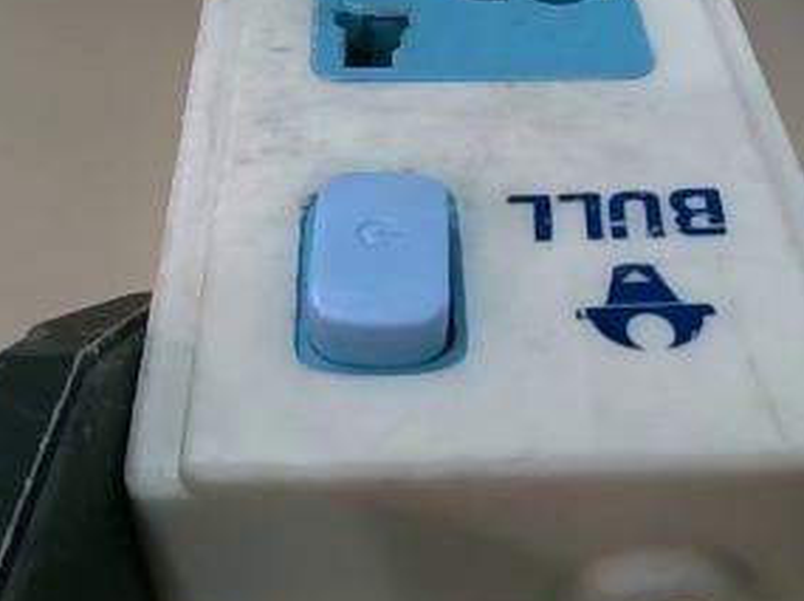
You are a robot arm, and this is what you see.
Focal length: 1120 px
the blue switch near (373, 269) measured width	0.010 metres
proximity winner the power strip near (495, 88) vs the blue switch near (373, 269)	the blue switch
